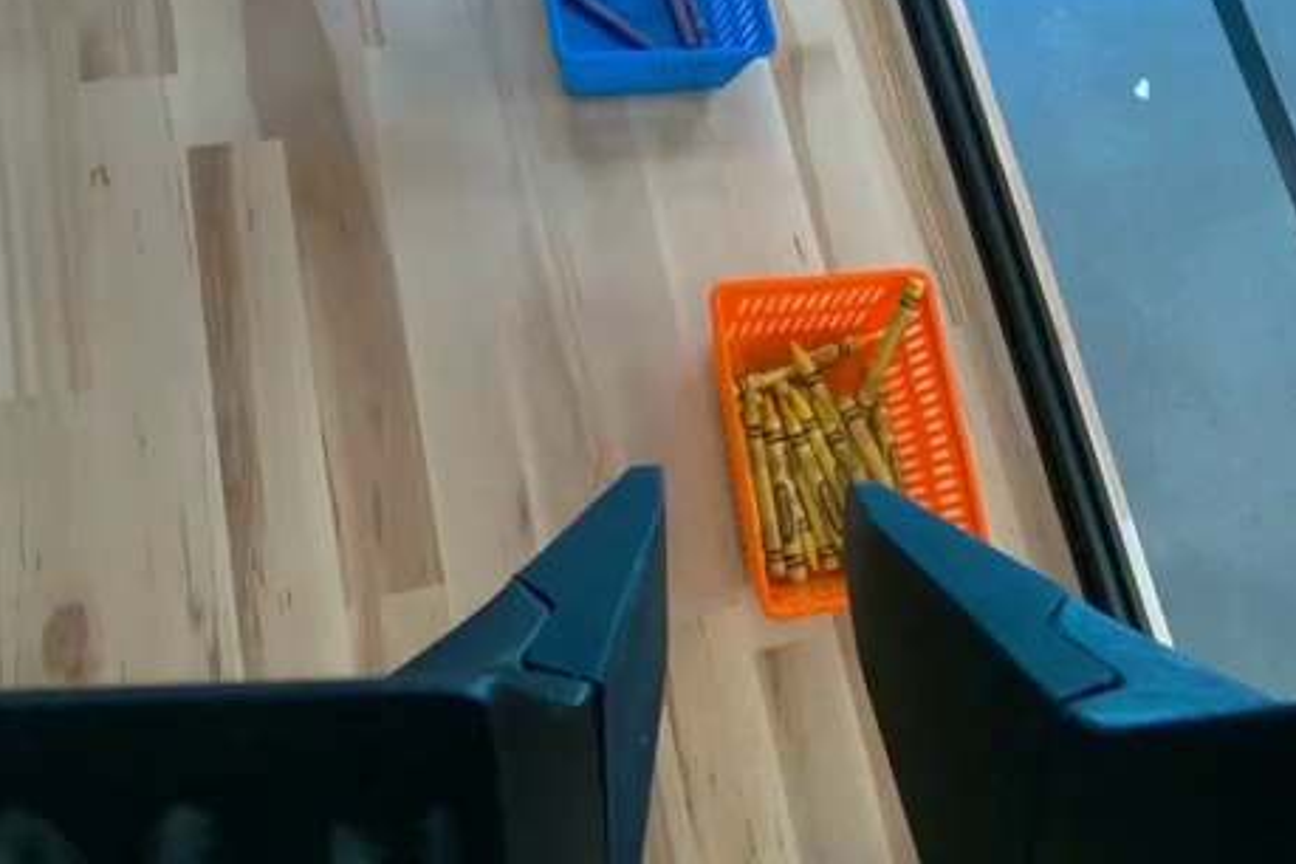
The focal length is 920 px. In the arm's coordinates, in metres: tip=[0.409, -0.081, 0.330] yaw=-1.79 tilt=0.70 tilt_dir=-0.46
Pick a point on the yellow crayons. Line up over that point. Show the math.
Yellow crayons: at (817, 444)
Going straight down, the gripper lands at: (562, 623)
Error right in the image ≈ 0.120 m
Error up in the image ≈ 0.087 m
Image right, in the arm's axes = (cos(yaw), sin(yaw)) = (cos(-1.79), sin(-1.79)) = (-0.217, -0.976)
Image up, in the arm's axes = (-sin(yaw), cos(yaw)) = (0.976, -0.217)
Move = error right * image right + error up * image up = 0.120 * (-0.217, -0.976) + 0.087 * (0.976, -0.217) = (0.059, -0.136) m
New position = tip + move = (0.409, -0.081) + (0.059, -0.136) = (0.468, -0.217) m
Distance to move = sqrt(0.059^2 + (-0.136)^2) = 0.148 m
Lined up before the move (within 0.02 m)? 0.148 >= 0.02, so no
